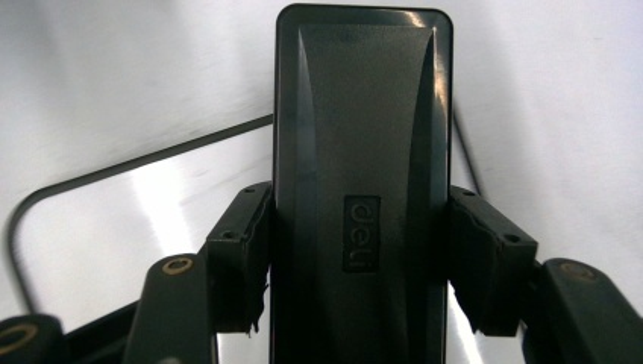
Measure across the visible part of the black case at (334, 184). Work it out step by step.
Actual size ≈ 4.1 cm
Edge pixels: (274, 183), (446, 187)
Size in the image = √((446 − 274)² + (187 − 183)²) = 172 px
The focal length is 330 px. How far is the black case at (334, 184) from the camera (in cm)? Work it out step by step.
Distance from the camera = focal length × actual size / size in the image = 330 × 4.1 / 172 = 7.9 cm
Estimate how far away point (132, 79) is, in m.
0.116
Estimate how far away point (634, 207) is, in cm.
13.7
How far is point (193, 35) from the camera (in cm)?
11.9
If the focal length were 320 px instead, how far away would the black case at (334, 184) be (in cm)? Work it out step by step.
Distance from the camera = focal length × actual size / size in the image = 320 × 4.1 / 172 = 7.6 cm
